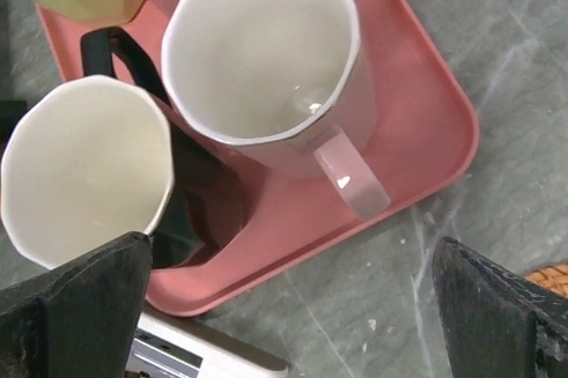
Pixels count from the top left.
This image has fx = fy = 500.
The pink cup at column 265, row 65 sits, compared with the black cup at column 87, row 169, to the right in the photo.
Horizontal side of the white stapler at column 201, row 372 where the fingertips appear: right
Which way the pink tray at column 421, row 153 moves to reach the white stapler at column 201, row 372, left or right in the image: left.
